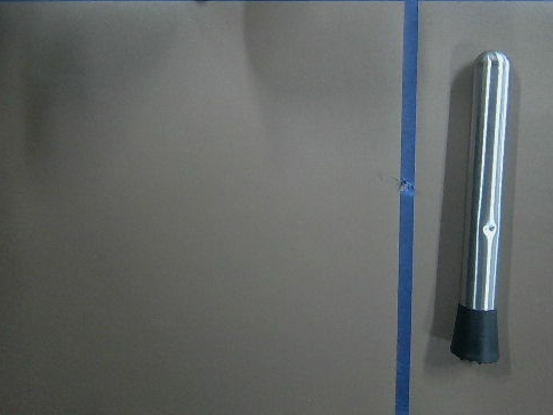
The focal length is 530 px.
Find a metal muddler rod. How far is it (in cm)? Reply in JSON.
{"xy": [475, 322], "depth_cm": 35.6}
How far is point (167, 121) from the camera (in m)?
0.379
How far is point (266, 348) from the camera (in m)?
0.385
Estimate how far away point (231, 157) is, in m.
0.378
